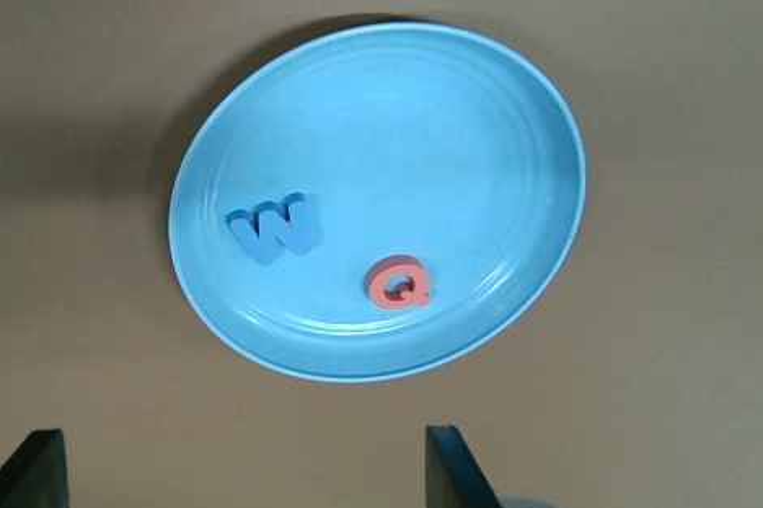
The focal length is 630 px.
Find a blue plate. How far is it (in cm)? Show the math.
Position in the image: (424, 145)
Opposite edges: (187, 297), (566, 107)
Span in the image = √((566 - 187)² + (297 - 107)²) = 424 px
True span ≈ 19.3 cm
Distance = focal length · true span / span in the image = 630 · 19.3 / 424 = 28.7 cm
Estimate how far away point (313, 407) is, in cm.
39.0
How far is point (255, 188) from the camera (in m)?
0.302
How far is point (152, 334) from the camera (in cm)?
34.6
